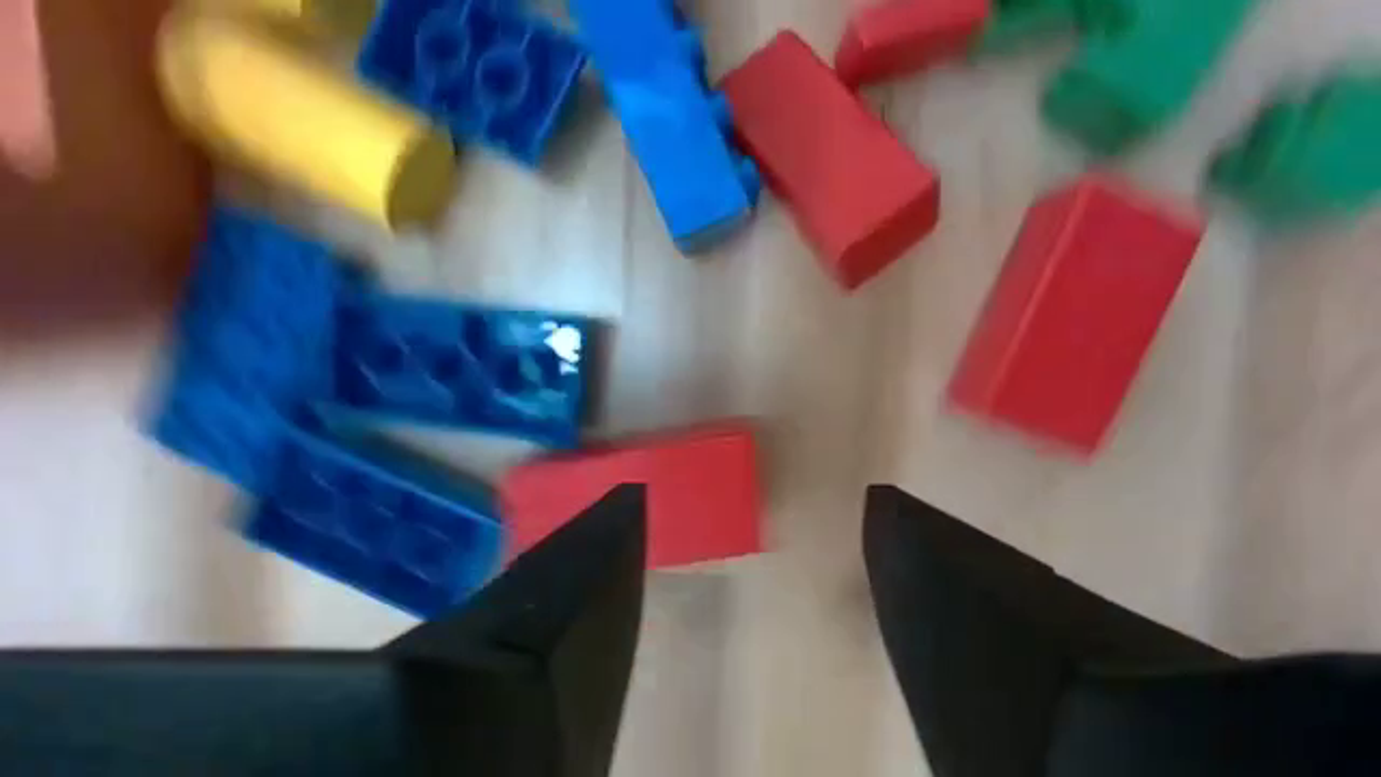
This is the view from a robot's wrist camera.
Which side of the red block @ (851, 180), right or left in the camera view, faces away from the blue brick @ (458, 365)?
right
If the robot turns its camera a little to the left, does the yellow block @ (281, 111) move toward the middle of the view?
yes
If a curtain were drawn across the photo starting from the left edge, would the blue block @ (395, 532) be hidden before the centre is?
yes
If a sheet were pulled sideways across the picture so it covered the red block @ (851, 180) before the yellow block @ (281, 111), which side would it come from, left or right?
right
